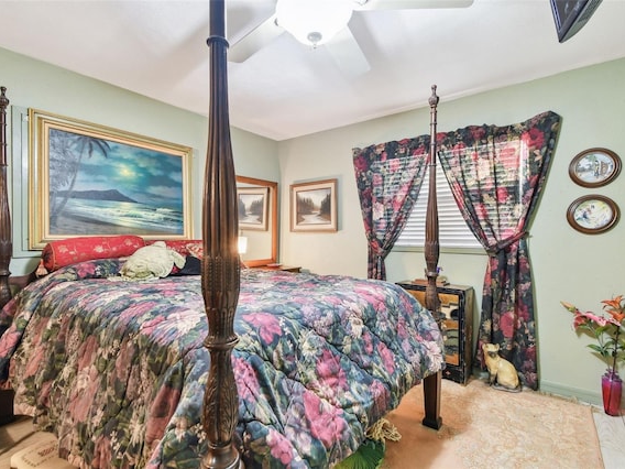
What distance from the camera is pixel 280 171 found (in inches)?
183

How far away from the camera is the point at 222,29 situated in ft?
2.70

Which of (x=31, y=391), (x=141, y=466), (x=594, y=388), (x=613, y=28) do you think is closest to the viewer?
(x=141, y=466)

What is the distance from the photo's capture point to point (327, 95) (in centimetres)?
320

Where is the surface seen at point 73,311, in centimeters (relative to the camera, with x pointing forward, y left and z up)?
(166, 120, -38)

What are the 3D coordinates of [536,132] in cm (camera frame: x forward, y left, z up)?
(271, -183, 83)

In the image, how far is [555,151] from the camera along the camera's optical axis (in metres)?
2.68

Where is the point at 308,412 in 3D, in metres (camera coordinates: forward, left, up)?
(1.14, 0.01, -0.61)

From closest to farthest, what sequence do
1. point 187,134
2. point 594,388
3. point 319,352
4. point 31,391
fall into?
point 319,352 < point 31,391 < point 594,388 < point 187,134

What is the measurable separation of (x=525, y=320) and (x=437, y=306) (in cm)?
108

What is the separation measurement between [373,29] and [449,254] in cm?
209

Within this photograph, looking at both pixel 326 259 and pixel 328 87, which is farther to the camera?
pixel 326 259

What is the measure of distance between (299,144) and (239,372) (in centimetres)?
382

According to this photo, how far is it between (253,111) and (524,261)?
3.01 metres

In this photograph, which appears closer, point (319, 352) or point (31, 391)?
point (319, 352)

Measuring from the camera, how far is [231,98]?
327cm

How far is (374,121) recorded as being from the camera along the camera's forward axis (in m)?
3.76

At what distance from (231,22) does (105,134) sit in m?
1.65

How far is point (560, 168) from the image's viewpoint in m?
2.66

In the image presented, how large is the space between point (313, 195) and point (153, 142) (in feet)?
6.26

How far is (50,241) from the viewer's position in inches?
102

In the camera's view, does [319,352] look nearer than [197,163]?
Yes

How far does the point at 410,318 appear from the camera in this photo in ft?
6.56
